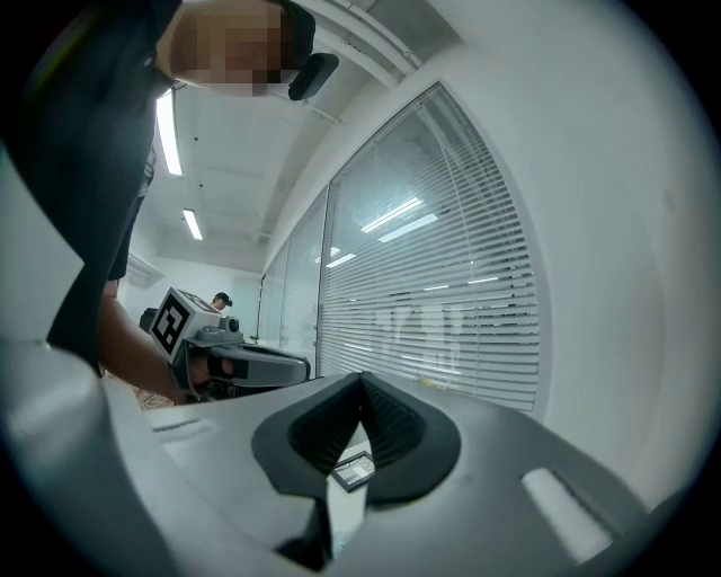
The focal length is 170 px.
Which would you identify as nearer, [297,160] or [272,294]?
[297,160]

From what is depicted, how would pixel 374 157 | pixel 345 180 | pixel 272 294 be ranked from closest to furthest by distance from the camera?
pixel 374 157 → pixel 345 180 → pixel 272 294

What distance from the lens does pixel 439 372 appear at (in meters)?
0.459

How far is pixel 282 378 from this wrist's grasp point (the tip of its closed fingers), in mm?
92

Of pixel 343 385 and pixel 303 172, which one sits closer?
pixel 343 385

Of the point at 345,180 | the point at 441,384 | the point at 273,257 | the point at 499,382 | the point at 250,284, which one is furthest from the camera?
the point at 250,284

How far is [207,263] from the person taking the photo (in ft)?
13.293

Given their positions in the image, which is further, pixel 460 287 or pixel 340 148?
pixel 340 148

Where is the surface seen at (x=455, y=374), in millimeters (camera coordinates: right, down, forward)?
(265, 247, 421)

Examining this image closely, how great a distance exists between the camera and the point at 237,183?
245.7 centimetres

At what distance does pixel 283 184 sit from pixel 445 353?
3.474 meters

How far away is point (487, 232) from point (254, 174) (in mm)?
3464

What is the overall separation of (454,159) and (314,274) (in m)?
1.115

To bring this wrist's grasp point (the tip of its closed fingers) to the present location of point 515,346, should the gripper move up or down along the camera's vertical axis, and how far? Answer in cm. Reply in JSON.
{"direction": "down", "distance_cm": 8.8}

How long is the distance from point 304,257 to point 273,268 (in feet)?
6.312

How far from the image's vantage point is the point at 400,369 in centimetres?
57.3

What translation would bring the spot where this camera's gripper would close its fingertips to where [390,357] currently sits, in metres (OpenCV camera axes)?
(0.114, 0.213, 0.513)

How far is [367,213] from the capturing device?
87.2 centimetres

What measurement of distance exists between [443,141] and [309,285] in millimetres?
1256

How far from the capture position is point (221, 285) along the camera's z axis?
4.151 m

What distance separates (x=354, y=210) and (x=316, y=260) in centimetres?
52.0

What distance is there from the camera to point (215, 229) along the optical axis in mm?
3741

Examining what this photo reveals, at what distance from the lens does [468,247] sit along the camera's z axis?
1.482 feet

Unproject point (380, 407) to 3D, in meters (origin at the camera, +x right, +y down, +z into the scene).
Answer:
(0.010, 0.067, 0.084)

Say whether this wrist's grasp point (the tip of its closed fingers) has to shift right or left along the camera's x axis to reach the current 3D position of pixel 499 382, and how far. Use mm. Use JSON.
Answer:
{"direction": "right", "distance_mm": 350}

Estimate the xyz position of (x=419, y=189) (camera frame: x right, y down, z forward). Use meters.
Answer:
(0.231, -0.395, 0.614)

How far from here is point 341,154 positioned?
124.4cm
